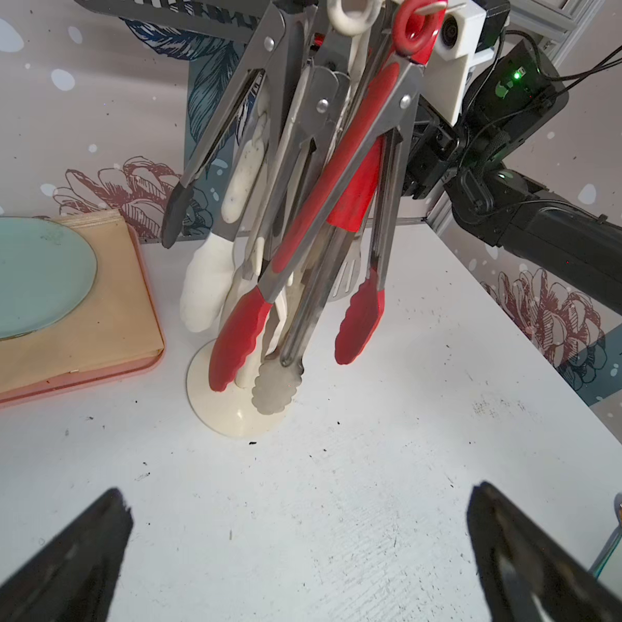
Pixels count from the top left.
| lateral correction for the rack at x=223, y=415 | left |
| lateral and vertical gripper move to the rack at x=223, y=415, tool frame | left: 8.5 centimetres / down: 22.0 centimetres |
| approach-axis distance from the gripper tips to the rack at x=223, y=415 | 26.3 centimetres |
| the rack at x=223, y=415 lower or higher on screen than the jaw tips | higher |
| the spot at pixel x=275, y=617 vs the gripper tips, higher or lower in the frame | lower |
